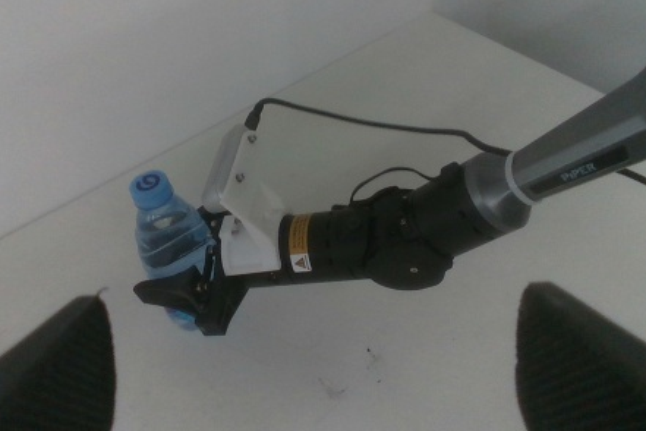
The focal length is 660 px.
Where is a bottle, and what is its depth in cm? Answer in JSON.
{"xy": [170, 233], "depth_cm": 51.9}
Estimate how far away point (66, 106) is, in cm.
67.8
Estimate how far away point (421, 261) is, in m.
0.46
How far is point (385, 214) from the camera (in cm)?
47.3
